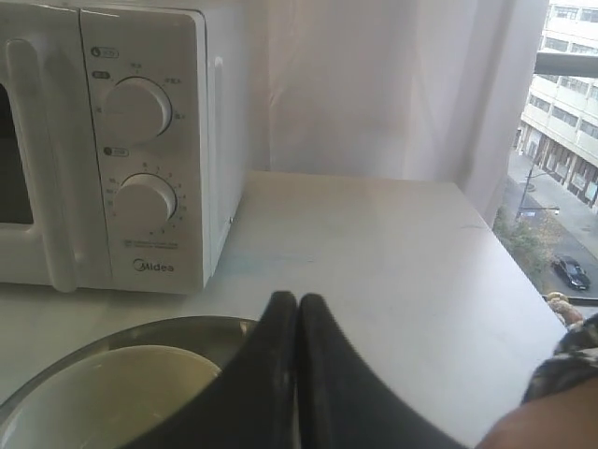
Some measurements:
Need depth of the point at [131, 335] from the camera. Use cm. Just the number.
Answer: 35.8
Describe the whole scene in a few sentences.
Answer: A white Midea microwave with two round dials stands on a pale surface, with a round dish or pan holding something pale in front of it. A dark gripper reaches in from the bottom edge, and part of a person's arm or body with patterned fabric shows at the right. Beyond the surface, a street with a dark car and a building can be seen outside.
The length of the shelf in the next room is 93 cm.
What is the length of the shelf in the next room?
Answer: The shelf in the next room is 93 cm long.
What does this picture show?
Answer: It shows a white microwave and a round dish or pan on a pale surface, with a dark gripper in the foreground and a street visible outside.
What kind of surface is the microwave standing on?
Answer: It is standing on a flat, pale tabletop or counter.
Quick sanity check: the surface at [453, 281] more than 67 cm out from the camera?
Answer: no
